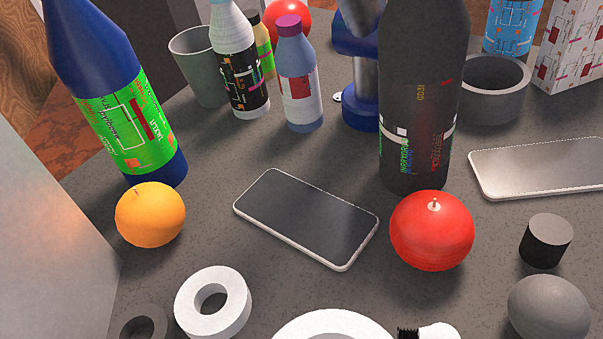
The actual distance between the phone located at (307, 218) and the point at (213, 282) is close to 12 cm.
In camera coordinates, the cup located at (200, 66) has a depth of 57 cm.
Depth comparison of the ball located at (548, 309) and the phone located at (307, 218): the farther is the phone.
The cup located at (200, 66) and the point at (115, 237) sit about 25 cm from each other.
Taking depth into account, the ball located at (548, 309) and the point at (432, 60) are 21 cm apart.
